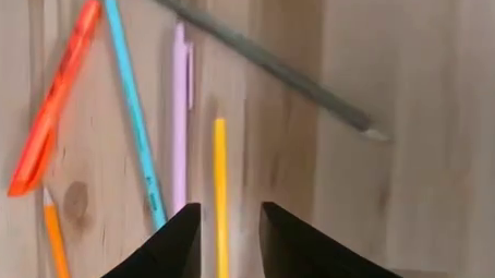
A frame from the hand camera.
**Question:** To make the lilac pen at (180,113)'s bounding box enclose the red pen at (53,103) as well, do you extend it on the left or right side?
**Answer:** Left

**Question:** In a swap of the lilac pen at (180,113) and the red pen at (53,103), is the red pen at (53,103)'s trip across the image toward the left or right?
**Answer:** Right

